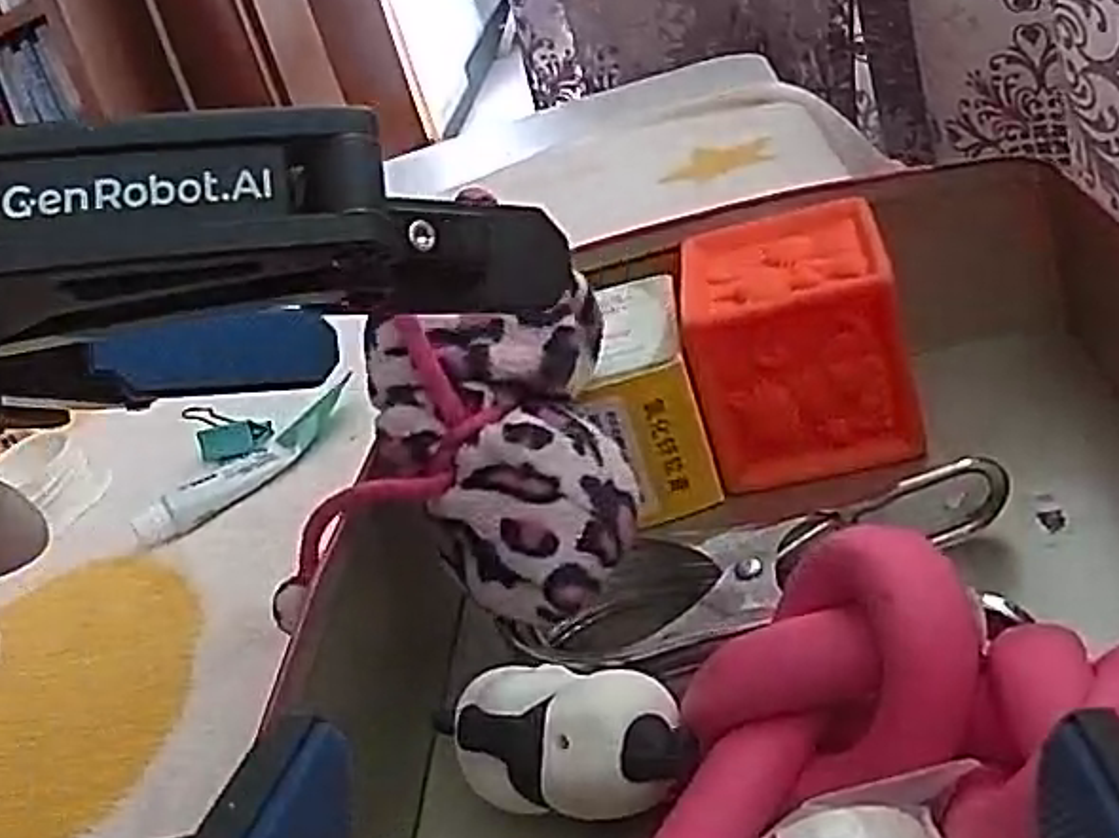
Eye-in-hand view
Q1. hey, quick one: if someone slid the orange cube at x=791, y=315 over to the knotted pink foam tube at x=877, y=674, would it be getting closer to the camera or farther from it?
A) closer
B) farther
A1. A)

Q2. If the gripper fingers can only open to 2.1 cm, is the orange cube at x=791, y=315 too wide to fit between them?
A) Yes
B) No
A2. A)

Q3. In this photo, which way must the orange cube at x=791, y=315 travel vertically to reach the knotted pink foam tube: up or down?
A) down
B) up
A3. A)

Q4. Which direction must the knotted pink foam tube be moved, horizontally, to be centred in the photograph?
A) left
B) right
A4. A)

